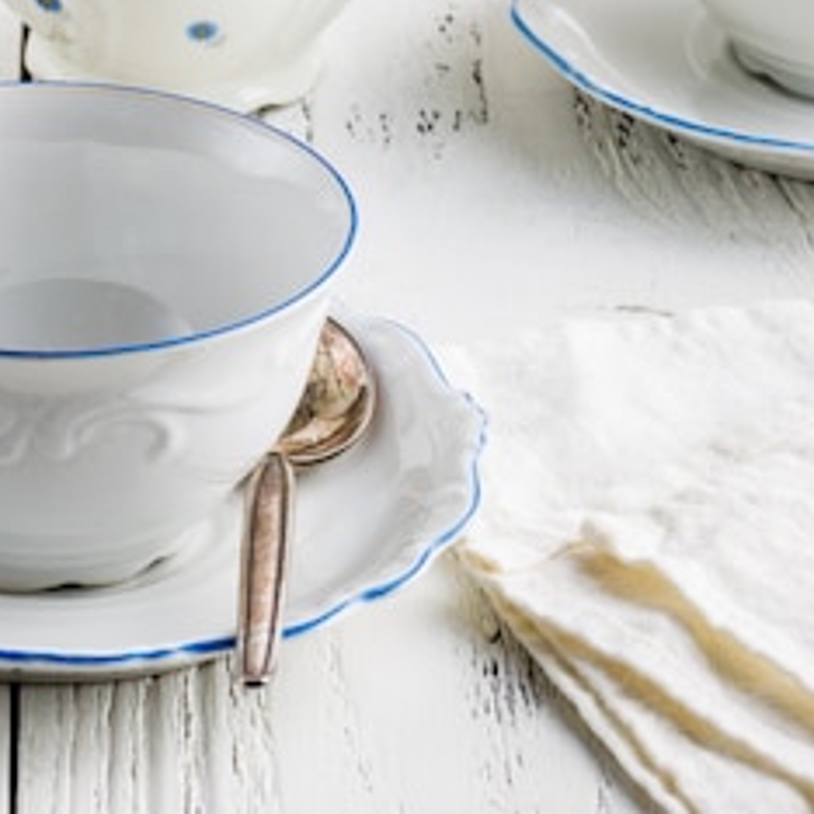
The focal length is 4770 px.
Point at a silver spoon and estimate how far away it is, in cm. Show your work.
Location: (276, 478)
Opposite edges: (238, 680), (346, 332)
Size in the image = sqrt((346 - 238)^2 + (680 - 332)^2) = 364 px
Real size ≈ 6.3 cm
Depth = focal length * real size / size in the image = 4770 * 6.3 / 364 = 82.6 cm
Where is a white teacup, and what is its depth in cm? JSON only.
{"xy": [26, 314], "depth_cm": 83.3}
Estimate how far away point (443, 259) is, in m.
0.914
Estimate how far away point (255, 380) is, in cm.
77.0
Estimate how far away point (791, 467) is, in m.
0.820
